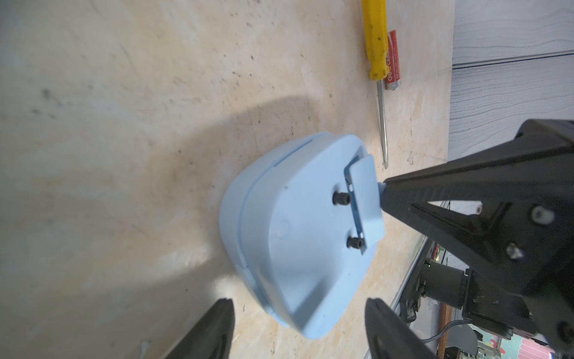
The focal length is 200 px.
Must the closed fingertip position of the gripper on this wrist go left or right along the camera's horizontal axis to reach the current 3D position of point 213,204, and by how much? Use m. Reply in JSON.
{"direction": "left", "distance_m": 0.036}

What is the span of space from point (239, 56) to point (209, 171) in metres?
0.05

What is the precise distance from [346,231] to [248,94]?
3.17 inches

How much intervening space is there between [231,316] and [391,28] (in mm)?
271

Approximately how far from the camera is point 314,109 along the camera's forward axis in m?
0.13

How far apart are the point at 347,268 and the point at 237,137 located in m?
0.08

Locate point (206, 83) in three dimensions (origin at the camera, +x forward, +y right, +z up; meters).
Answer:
(0.083, -0.036, 0.041)

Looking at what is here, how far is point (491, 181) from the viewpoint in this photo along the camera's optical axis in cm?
8.6

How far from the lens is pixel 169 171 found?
0.08 metres

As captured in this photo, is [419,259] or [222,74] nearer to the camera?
[222,74]

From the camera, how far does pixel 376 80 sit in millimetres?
181

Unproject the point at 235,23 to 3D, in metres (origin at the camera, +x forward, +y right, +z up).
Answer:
(0.089, -0.026, 0.069)

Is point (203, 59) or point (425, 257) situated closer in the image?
point (203, 59)

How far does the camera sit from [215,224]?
9.3 centimetres

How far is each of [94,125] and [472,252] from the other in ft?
0.55

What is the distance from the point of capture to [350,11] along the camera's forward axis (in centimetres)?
15.1

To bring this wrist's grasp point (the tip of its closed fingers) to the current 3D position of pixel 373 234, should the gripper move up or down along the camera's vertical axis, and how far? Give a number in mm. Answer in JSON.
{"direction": "up", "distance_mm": 26}

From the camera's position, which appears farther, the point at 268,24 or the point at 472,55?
the point at 472,55

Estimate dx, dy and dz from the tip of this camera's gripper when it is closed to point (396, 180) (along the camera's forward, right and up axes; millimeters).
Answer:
(17, 58, 55)

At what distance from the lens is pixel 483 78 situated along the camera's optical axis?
45.0 centimetres

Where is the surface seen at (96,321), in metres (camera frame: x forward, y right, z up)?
(0.067, -0.066, -0.041)

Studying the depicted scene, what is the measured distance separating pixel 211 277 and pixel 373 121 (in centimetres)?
18.6

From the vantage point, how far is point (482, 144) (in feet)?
1.62

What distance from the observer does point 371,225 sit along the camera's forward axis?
114 millimetres

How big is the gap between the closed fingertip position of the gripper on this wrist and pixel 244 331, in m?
0.04

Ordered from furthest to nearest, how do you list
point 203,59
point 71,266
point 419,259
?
point 419,259 > point 203,59 > point 71,266

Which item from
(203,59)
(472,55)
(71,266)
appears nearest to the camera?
(71,266)
